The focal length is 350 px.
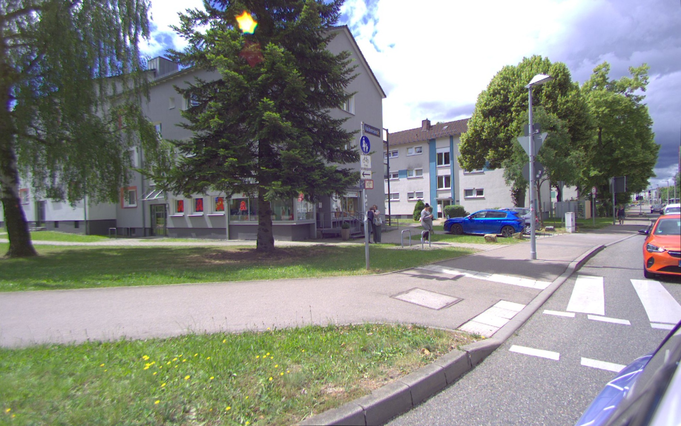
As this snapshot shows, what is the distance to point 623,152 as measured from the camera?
37507 mm

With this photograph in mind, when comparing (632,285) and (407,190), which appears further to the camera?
(407,190)

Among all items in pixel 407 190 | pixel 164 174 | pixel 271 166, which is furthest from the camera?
pixel 407 190

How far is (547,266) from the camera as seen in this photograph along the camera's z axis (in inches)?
361

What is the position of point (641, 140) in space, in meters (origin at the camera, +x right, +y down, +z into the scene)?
(32.83, -7.07, 37.83)

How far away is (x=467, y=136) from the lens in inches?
1219

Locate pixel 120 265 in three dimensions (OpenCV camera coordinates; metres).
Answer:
(-6.19, 1.57, 10.09)

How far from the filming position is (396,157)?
146 feet

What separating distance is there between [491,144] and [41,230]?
3794 cm

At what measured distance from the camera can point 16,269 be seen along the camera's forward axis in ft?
31.3

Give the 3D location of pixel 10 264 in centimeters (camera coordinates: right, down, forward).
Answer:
(-997, 165, 1080)

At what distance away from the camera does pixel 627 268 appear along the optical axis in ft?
30.0

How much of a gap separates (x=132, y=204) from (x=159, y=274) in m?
20.4

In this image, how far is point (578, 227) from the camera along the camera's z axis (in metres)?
22.4

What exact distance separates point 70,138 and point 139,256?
4.46 meters

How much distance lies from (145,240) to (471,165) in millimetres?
26923

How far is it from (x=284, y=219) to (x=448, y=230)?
10.1 metres

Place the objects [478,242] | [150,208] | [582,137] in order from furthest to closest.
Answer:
[582,137], [150,208], [478,242]

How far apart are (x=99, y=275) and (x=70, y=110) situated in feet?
25.1

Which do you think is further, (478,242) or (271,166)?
(478,242)

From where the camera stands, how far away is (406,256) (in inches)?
398

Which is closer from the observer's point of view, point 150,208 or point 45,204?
point 150,208

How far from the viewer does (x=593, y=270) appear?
8.96 metres
